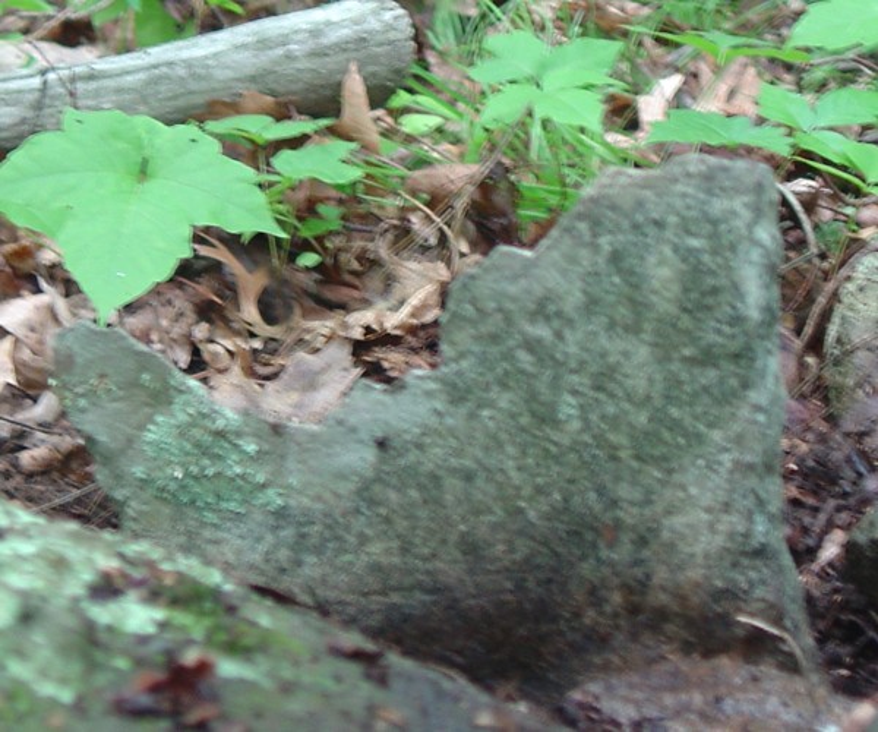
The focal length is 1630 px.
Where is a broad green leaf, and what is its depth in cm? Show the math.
Pixel: (717, 132)
Opposite edges: (654, 125), (789, 139)
Apparent size = sqrt((789 - 654)^2 + (139 - 125)^2) = 136 px
Real size ≈ 7.4 cm
Distance = focal length * real size / apparent size = 1630 * 7.4 / 136 = 88.7 cm
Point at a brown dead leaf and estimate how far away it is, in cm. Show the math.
Pixel: (291, 385)
Opposite edges: (214, 400), (362, 372)
Apparent size = sqrt((362 - 214)^2 + (400 - 372)^2) = 151 px
Real size ≈ 7.5 cm
Distance = focal length * real size / apparent size = 1630 * 7.5 / 151 = 81.0 cm
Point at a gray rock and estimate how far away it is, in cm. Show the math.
Pixel: (512, 450)
Opposite edges: (126, 520), (782, 403)
Apparent size = sqrt((782 - 126)^2 + (520 - 403)^2) = 666 px
Real size ≈ 27.3 cm
Distance = focal length * real size / apparent size = 1630 * 27.3 / 666 = 66.8 cm
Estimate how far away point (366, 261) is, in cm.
98.0
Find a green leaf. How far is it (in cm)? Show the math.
Pixel: (732, 46)
Opposite edges: (638, 30), (808, 57)
Apparent size = sqrt((808 - 638)^2 + (57 - 30)^2) = 172 px
Real size ≈ 10.5 cm
Distance = focal length * real size / apparent size = 1630 * 10.5 / 172 = 99.5 cm
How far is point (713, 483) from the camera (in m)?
0.659
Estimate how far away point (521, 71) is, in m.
0.922
